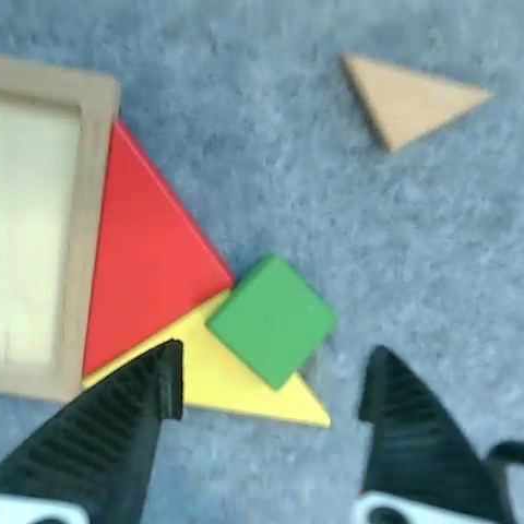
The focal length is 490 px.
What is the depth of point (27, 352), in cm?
18.7
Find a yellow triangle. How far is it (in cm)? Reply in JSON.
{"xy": [228, 382], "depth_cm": 18.1}
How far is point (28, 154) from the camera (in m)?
0.164
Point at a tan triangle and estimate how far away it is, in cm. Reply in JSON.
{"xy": [408, 98], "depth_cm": 14.9}
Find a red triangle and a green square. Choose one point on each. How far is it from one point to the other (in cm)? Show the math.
Red triangle: pixel (147, 268), depth ≈ 16.9 cm
Green square: pixel (272, 319), depth ≈ 16.4 cm
Gap across the image ≈ 4.5 cm
Depth gap = 16.9 − 16.4 = 0.5 cm
Total distance = √(gap across the image² + depth gap²) = √(4.5² + 0.5²) = 4.5 cm
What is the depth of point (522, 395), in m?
0.189
